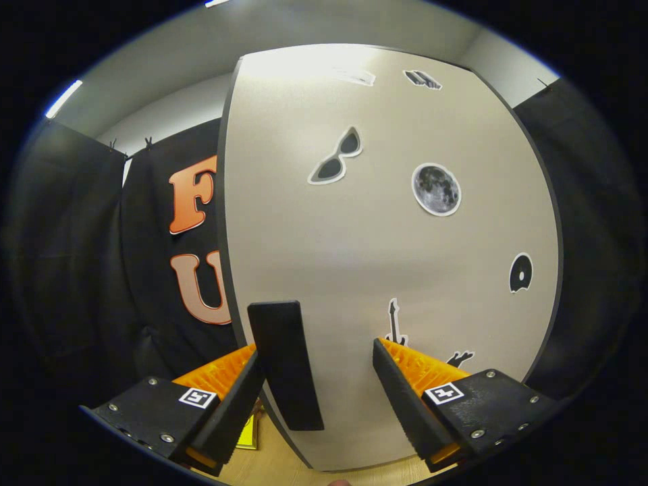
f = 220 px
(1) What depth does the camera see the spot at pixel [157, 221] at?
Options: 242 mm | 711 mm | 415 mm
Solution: 711 mm
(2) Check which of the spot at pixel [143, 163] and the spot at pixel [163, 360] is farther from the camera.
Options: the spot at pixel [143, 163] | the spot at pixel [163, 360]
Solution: the spot at pixel [143, 163]
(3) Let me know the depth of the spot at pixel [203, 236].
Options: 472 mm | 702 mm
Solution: 702 mm
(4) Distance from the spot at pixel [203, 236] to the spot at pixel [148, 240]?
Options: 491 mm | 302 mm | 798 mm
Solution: 302 mm
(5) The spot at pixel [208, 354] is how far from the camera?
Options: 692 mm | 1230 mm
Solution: 692 mm
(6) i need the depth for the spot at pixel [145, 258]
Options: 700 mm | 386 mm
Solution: 700 mm
